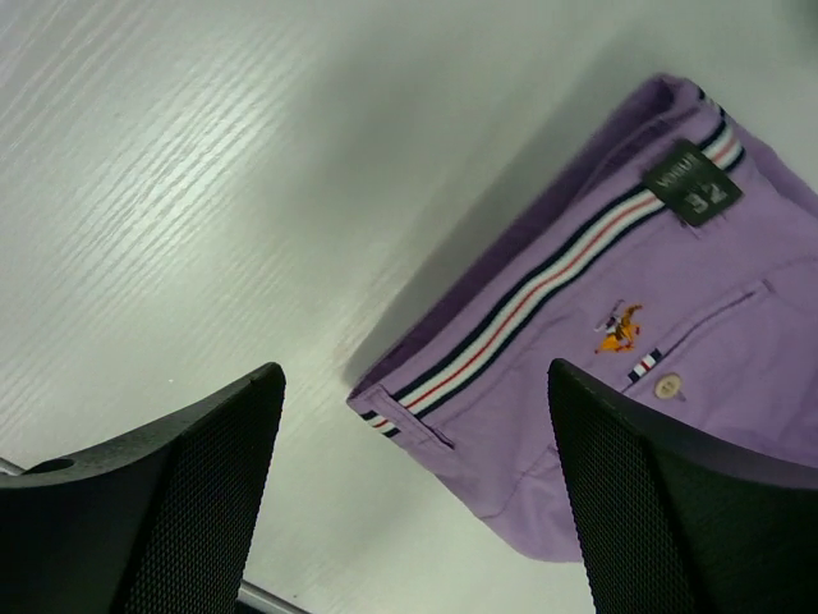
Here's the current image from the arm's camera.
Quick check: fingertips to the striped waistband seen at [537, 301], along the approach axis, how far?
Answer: 6.2 centimeters
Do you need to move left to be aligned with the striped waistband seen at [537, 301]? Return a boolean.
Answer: false
